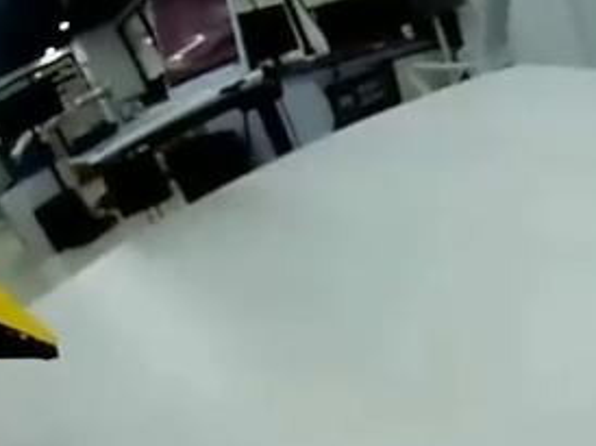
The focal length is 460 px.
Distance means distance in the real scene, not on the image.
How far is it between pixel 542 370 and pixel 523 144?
1.086ft

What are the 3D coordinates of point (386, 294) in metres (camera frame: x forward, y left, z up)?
(0.257, -0.050, -0.039)

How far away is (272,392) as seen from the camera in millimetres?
207

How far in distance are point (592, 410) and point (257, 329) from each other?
0.18m

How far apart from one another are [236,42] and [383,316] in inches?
18.52

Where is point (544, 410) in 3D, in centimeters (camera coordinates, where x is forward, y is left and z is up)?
(15.5, -10.2, -6.5)

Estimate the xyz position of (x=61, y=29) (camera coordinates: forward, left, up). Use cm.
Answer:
(408.2, 224.5, 219.3)

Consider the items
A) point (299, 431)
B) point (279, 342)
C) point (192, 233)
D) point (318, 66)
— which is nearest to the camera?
point (299, 431)

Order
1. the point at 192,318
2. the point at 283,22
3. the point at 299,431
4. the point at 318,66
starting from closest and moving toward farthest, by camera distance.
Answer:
the point at 299,431, the point at 192,318, the point at 318,66, the point at 283,22

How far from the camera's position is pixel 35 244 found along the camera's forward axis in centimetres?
297.5

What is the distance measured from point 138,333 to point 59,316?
128mm

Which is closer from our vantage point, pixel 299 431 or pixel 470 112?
pixel 299 431

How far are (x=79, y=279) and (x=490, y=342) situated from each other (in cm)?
40.5

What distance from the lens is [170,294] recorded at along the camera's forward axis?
33.8cm

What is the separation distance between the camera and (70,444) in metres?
0.21

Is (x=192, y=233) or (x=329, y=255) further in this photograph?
(x=192, y=233)

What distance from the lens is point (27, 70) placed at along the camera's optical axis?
13.328 feet

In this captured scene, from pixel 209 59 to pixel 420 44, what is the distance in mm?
1793

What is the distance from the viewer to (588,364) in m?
0.17

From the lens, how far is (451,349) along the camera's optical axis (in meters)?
0.20

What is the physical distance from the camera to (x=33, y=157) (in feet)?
9.68

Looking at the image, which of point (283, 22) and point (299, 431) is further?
point (283, 22)

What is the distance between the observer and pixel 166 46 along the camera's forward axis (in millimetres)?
800
